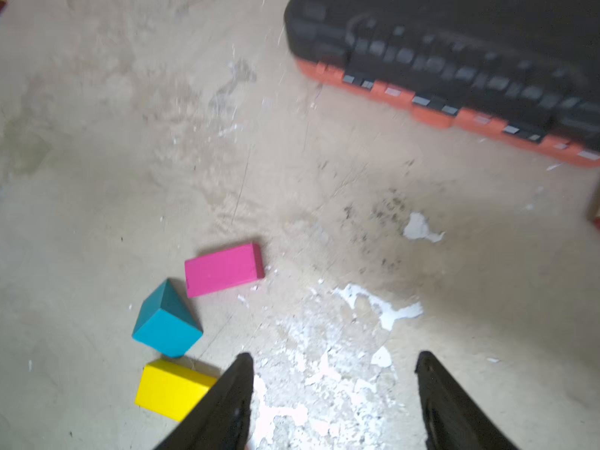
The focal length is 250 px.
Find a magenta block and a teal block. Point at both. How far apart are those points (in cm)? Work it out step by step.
Magenta block: pixel (219, 270), depth ≈ 20.6 cm
Teal block: pixel (167, 329), depth ≈ 19.9 cm
Difference across the image ≈ 5.6 cm
Depth difference = 20.6 − 19.9 = 0.7 cm
Straight-line distance = √(difference across the image² + depth difference²) = √(5.6² + 0.7²) = 5.6 cm
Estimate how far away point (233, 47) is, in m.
0.263
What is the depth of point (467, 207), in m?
0.204
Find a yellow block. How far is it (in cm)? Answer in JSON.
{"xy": [172, 388], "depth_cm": 19.3}
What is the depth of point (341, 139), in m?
0.229
